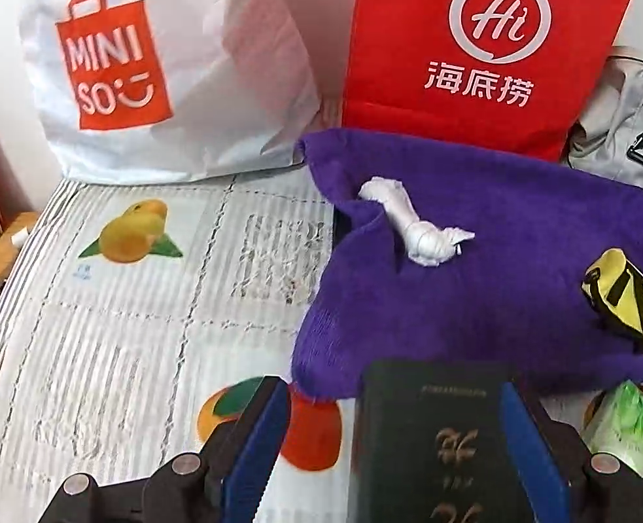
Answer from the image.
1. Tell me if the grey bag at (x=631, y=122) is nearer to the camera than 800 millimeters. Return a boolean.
True
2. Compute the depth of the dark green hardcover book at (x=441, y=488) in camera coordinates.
Roughly 137 millimeters
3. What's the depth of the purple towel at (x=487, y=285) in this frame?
Roughly 273 millimeters
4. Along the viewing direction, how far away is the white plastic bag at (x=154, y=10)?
Roughly 186 millimeters
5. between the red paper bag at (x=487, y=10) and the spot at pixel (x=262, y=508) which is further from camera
The red paper bag at (x=487, y=10)
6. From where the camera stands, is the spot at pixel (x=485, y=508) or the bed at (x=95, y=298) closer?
The spot at pixel (x=485, y=508)
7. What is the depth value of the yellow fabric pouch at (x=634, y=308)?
Roughly 248 millimeters
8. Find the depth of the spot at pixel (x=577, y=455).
Roughly 67 millimeters
